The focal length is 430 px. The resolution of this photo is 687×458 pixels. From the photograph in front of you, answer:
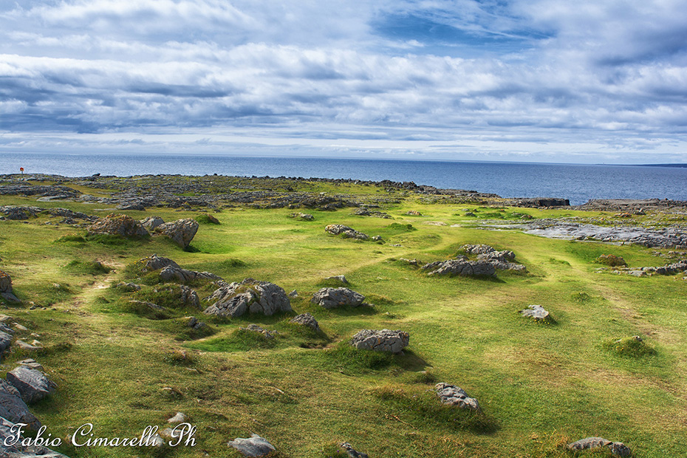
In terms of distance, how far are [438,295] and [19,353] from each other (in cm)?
2175

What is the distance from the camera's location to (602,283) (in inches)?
1252

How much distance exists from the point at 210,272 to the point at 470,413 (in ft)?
59.6

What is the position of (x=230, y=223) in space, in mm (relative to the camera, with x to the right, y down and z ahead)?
(-13786, -674, 51688)

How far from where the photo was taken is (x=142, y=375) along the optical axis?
12461 mm

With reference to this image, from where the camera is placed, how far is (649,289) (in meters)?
30.3

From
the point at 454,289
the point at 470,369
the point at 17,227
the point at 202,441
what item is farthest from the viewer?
the point at 17,227

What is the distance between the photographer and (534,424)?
13477mm

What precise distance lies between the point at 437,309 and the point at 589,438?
1251 cm

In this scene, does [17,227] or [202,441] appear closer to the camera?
[202,441]

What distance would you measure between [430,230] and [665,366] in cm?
3551

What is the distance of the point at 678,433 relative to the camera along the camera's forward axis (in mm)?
13445

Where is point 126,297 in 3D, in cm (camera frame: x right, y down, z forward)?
(-1039, 327, 2038)

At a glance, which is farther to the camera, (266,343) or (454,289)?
(454,289)

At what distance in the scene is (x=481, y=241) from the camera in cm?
4475

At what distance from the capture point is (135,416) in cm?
1036

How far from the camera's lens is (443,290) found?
28500mm

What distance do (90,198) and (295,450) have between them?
67768 mm

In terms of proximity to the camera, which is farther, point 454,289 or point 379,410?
point 454,289

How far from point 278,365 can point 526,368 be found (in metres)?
9.98

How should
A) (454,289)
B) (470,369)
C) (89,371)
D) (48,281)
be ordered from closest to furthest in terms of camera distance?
(89,371)
(470,369)
(48,281)
(454,289)

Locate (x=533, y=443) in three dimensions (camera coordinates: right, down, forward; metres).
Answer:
(5.59, 6.31, 12.50)

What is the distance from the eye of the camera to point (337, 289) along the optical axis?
23672 millimetres
